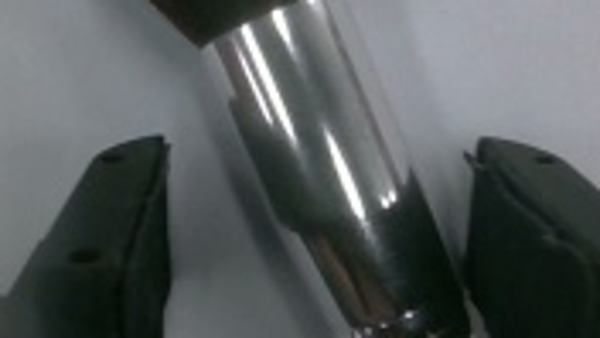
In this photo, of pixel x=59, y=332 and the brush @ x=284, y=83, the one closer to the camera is pixel x=59, y=332.
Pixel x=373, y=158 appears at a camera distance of 0.092 metres.
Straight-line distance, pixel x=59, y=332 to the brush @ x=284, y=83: 0.040 metres.
